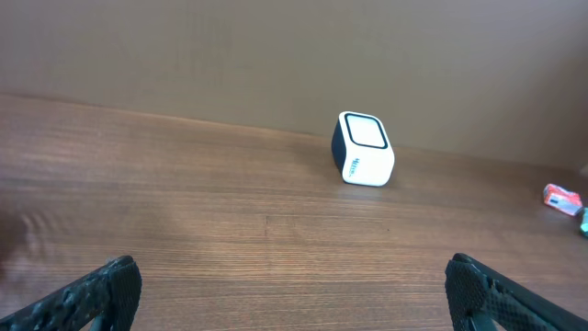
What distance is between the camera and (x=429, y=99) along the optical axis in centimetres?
65.8

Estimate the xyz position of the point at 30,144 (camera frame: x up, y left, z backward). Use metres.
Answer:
(0.030, 0.367, -0.410)

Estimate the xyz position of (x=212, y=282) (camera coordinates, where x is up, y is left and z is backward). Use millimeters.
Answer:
(-113, 80, -289)

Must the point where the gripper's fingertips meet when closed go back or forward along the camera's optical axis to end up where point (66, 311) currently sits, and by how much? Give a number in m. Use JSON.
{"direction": "back", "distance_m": 0.031}

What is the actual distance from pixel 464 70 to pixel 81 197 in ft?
2.361

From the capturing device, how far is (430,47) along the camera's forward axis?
0.595 m

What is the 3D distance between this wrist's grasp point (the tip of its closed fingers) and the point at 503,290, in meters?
0.057

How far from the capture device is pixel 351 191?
0.490 metres

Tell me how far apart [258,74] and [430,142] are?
0.440m

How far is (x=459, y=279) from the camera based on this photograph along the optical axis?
3.37 inches

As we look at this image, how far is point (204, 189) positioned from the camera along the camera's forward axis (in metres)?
0.408

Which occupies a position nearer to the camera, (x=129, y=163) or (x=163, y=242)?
(x=163, y=242)

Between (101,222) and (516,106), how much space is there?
2.811 ft

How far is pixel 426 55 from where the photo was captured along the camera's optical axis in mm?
603

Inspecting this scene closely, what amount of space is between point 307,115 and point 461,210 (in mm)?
342

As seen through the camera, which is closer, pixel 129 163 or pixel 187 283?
pixel 187 283

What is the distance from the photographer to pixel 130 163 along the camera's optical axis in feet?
1.393

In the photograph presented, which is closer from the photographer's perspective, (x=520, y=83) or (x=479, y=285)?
(x=479, y=285)

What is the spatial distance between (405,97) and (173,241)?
54.5 centimetres

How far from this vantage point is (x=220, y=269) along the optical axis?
0.303 m

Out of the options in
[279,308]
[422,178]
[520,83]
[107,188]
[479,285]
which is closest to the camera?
[479,285]

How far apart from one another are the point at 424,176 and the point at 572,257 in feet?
0.834

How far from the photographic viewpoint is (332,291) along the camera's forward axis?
0.311 meters

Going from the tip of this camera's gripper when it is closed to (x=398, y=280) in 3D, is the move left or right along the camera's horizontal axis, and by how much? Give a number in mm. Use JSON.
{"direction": "right", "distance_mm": 120}

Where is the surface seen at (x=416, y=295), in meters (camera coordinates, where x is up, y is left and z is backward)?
(-0.144, -0.135, -0.330)

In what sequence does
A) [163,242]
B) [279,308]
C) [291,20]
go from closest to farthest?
[279,308] → [163,242] → [291,20]

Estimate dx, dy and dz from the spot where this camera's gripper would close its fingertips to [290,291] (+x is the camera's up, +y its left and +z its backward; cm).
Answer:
(-9.2, 0.3, -20.4)
